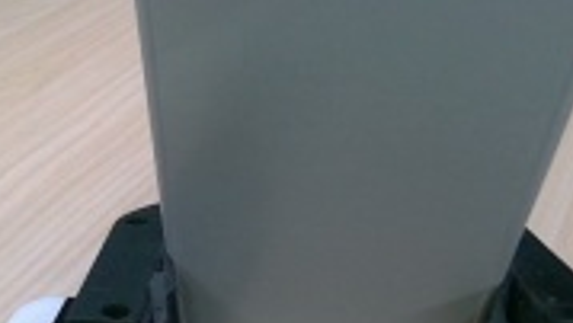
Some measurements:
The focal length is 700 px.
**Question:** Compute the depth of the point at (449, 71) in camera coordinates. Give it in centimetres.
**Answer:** Around 6.5 centimetres.

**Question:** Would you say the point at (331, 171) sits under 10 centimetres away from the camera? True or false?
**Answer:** True.

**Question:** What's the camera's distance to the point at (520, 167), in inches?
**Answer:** Around 2.8 inches.

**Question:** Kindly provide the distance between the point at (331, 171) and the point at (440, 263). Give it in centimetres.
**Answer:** Around 1.8 centimetres.

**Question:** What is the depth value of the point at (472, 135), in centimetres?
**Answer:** Around 6.9 centimetres.

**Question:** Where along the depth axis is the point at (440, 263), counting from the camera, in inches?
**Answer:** Around 3.1 inches.

